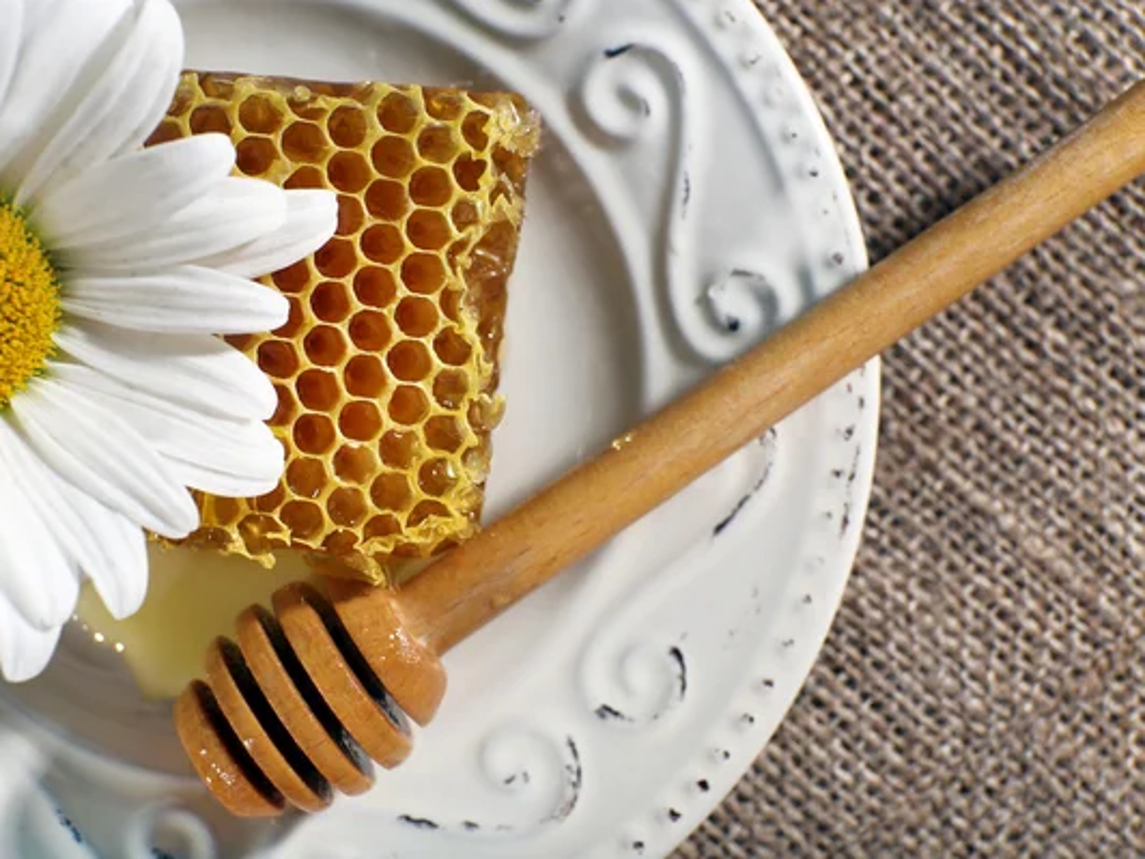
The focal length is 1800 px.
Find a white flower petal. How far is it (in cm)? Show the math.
Pixel: (192, 229)
Opposite edges: (61, 265), (287, 199)
Span in the image = √((287 - 61)² + (265 - 199)²) = 235 px
Physical span ≈ 2.8 cm
Depth = focal length × physical span / span in the image = 1800 × 2.8 / 235 = 21.4 cm
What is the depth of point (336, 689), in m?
0.248
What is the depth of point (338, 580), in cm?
25.7
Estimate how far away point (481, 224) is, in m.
0.249
